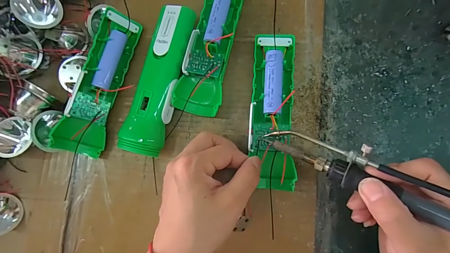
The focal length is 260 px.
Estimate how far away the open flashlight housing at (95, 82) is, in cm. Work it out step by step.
Endpoints: (129, 15), (68, 151)
Real size ≈ 16.0 cm
Apparent size = √((129 − 68)² + (151 − 15)²) = 149 px
Depth = focal length × real size ÷ apparent size = 260 × 16.0 ÷ 149 = 27.9 cm
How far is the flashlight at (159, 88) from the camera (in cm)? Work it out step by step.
Endpoints: (178, 5), (136, 153)
Real size ≈ 16.5 cm
Apparent size = √((178 − 136)² + (153 − 5)²) = 154 px
Depth = focal length × real size ÷ apparent size = 260 × 16.5 ÷ 154 = 27.9 cm
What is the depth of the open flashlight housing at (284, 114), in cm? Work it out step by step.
Endpoints: (271, 34), (273, 189)
Real size ≈ 15.3 cm
Apparent size = √((273 − 271)² + (189 − 34)²) = 155 px
Depth = focal length × real size ÷ apparent size = 260 × 15.3 ÷ 155 = 25.7 cm
